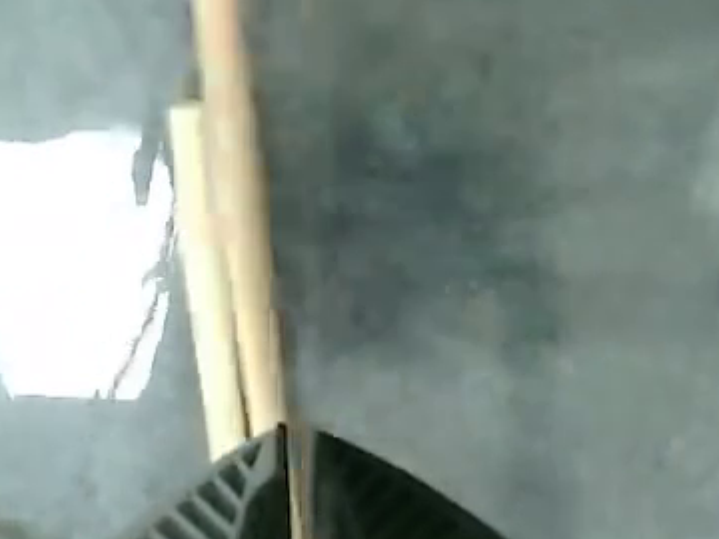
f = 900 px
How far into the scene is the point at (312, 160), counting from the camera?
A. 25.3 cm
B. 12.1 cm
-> B
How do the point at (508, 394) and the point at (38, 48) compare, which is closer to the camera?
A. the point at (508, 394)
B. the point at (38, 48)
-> B
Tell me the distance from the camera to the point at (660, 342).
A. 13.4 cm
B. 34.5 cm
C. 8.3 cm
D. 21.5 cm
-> A
